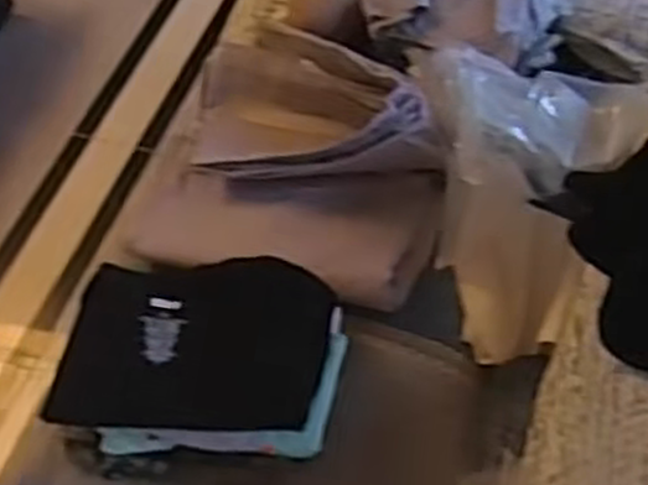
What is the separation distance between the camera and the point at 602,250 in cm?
85.4

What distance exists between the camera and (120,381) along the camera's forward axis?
36.06 inches

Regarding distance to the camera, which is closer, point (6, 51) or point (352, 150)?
point (352, 150)

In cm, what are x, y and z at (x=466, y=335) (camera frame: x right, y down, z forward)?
(15.3, 10.1, 103.8)

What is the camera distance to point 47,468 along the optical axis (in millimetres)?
986

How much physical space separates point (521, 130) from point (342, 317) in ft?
0.901

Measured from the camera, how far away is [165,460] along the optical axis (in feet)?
3.034

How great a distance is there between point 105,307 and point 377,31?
46.1cm

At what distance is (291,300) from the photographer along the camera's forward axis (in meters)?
0.919

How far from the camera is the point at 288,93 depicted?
1169 mm

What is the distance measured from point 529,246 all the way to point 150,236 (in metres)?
0.411

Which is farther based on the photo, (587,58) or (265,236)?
(587,58)

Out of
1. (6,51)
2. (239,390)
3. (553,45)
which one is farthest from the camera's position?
(6,51)

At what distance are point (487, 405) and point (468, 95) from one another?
36.6 centimetres

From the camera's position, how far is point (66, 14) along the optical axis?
2.064 meters

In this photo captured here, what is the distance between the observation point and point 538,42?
1.114 metres

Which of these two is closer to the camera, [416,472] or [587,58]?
[416,472]

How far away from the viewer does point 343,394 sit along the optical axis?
93.0 centimetres

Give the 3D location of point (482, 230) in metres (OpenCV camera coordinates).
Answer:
(0.172, -0.012, 1.039)

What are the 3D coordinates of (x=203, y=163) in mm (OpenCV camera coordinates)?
(-124, -83, 1032)

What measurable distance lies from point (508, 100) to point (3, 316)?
38.93 inches

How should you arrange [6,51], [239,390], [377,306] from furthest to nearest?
[6,51] > [377,306] > [239,390]

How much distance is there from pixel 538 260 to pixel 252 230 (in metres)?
0.326
